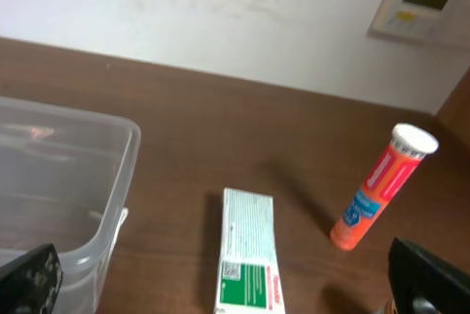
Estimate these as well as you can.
- What's the vertical misalignment between the gripper heading and the green-and-white box at (249,294), seen in the wrist cam? Reply in plain English.
- Move 0.123 m down.
- By how much, and which way, is the green-and-white box at (249,294) off to the side of the gripper? Reply in plain English.
- 0.028 m to the right.
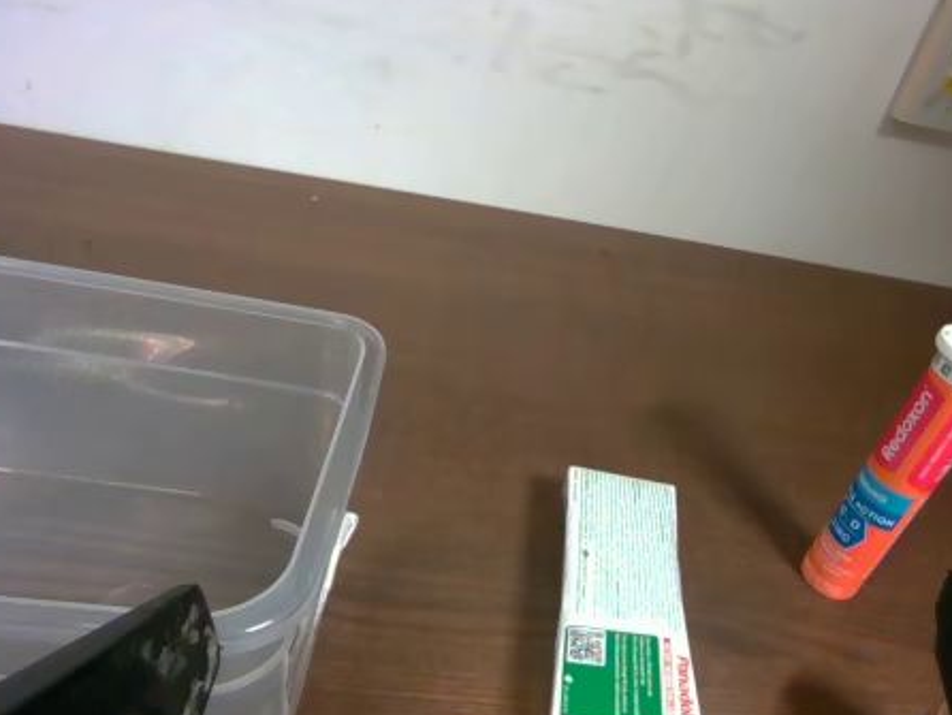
- By how much, and which way, is the box at (118,417) off to the side of the gripper? Reply in plain English.
- 0.172 m to the left.
